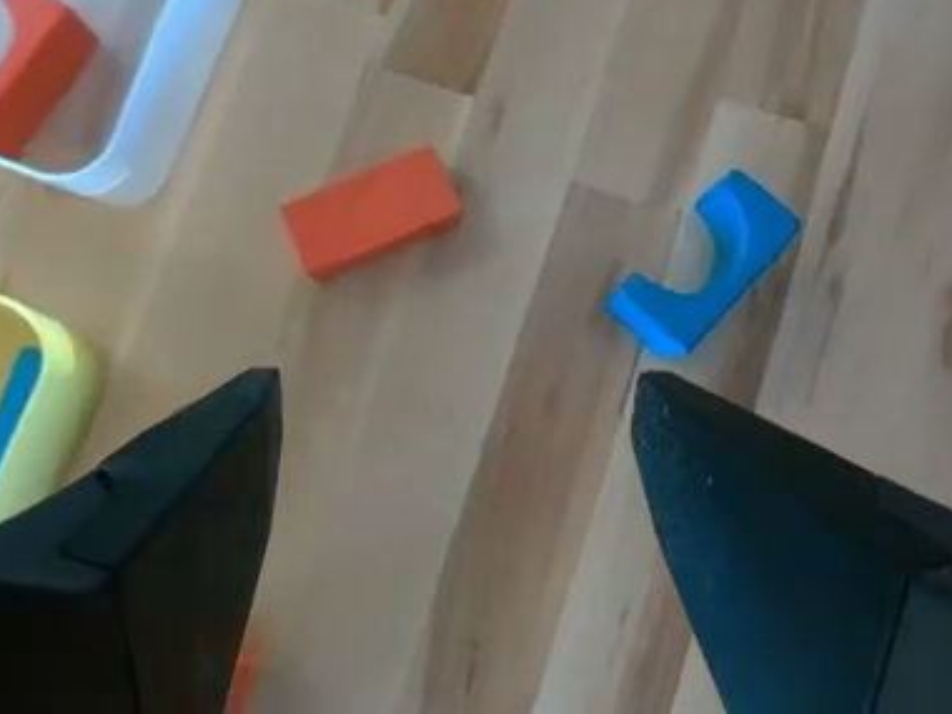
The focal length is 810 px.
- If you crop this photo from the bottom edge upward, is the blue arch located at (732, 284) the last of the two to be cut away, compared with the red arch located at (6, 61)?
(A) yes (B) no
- B
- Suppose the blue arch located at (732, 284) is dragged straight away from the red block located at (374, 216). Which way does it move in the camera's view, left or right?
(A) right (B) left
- A
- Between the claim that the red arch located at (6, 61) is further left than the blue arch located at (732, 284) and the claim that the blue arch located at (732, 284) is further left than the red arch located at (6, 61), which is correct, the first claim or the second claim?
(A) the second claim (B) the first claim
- B
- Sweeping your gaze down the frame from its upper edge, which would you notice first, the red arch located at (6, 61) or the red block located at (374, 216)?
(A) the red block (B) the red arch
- B
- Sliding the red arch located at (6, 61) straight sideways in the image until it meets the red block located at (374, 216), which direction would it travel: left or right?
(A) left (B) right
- B
